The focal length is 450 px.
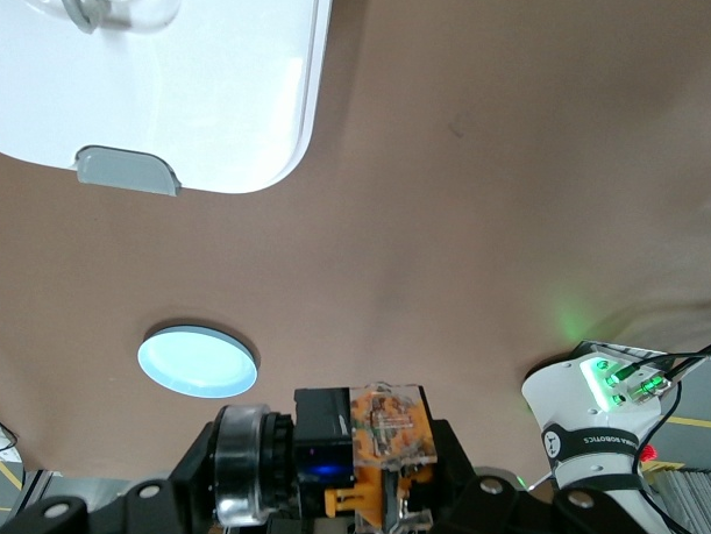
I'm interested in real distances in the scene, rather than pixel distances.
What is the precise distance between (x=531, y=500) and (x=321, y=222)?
440mm

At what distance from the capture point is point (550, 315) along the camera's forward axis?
63.7 centimetres

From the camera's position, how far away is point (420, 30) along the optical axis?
1.255 ft

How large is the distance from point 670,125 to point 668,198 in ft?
0.311

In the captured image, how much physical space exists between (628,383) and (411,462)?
0.682 m

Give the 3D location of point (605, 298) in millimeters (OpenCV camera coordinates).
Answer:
(342, 43, 609)

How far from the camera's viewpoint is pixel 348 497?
0.412 ft

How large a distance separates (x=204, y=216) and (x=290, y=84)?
0.300 meters

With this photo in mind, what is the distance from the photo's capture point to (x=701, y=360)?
657 millimetres

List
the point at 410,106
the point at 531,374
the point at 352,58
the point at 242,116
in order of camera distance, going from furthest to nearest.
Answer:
the point at 531,374 > the point at 410,106 > the point at 352,58 > the point at 242,116

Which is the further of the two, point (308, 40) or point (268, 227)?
point (268, 227)

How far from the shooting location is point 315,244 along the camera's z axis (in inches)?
21.76

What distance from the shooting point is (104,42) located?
0.249m

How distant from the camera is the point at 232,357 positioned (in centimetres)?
71.2

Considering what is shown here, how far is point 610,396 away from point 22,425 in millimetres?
1089

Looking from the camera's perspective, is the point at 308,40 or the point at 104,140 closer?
the point at 308,40

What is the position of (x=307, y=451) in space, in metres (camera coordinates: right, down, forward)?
(-0.013, 0.051, 0.123)

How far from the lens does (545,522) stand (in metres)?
0.101

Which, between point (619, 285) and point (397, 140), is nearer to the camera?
point (397, 140)

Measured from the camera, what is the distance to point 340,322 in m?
0.656

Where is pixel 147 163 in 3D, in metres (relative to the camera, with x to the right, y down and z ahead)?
(-0.139, -0.069, 0.299)

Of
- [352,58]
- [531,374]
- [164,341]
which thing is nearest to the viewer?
[352,58]

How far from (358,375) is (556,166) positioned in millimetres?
452
